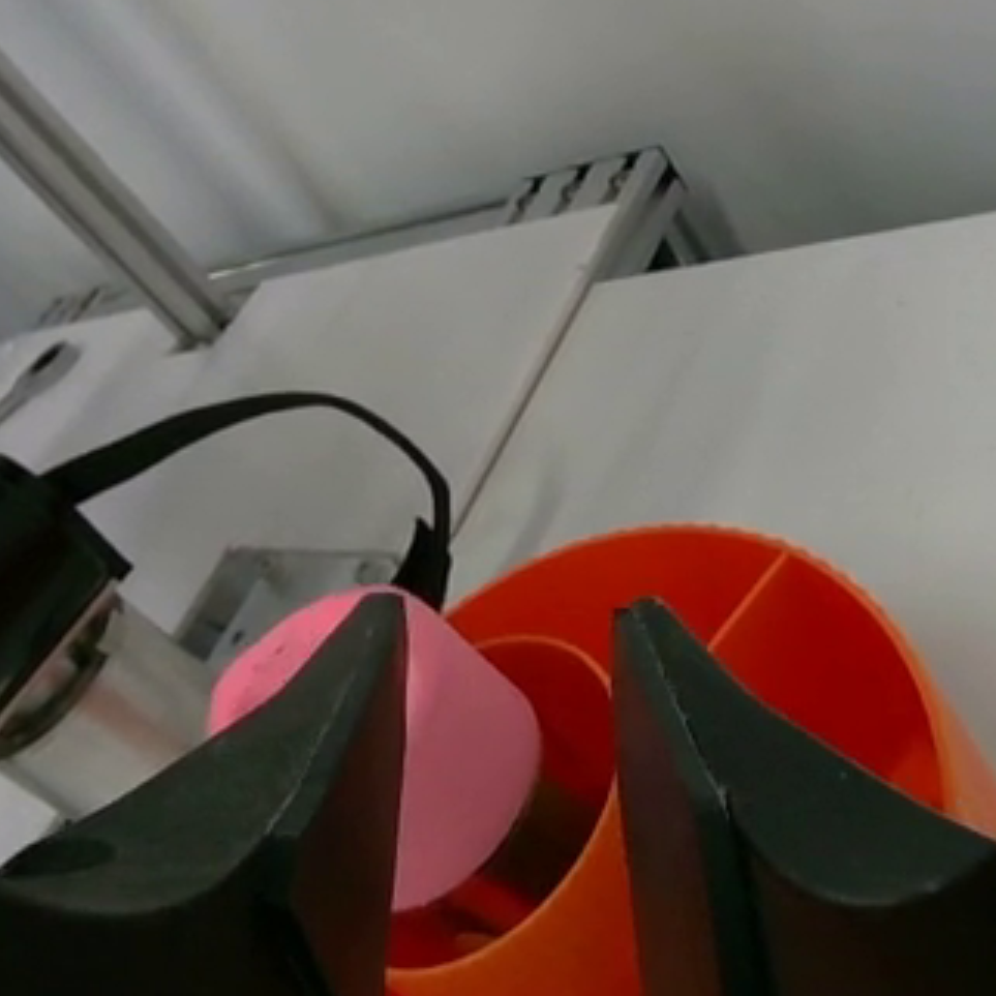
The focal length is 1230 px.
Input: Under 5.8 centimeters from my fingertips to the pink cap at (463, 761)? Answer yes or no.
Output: yes
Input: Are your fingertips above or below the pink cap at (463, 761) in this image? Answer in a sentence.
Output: In the image, the fingertips are above the pink cap at (463, 761).
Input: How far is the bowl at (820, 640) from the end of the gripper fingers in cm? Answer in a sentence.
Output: Measured at the fingertips, my distance to the bowl at (820, 640) is 10.8 centimeters.
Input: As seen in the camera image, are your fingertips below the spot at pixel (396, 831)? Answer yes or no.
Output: No.
